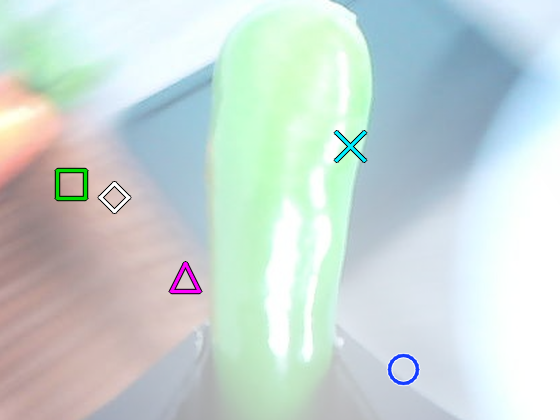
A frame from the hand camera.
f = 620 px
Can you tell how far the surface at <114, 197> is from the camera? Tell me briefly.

The camera depth at the surface at <114, 197> is 30 cm.

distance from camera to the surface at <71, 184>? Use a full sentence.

Relative to the camera, the surface at <71, 184> sits at a depth of 31 cm.

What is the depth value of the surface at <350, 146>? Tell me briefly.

The surface at <350, 146> is at a depth of 10 cm.

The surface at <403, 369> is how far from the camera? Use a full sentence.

The surface at <403, 369> appears at a camera distance of 33 cm.

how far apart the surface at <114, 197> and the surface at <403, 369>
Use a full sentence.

The real-world distance between the surface at <114, 197> and the surface at <403, 369> is approximately 18 cm.

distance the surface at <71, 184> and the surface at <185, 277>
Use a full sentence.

From the surface at <71, 184> to the surface at <185, 277> it is 8 cm.

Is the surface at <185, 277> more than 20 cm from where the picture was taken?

Yes

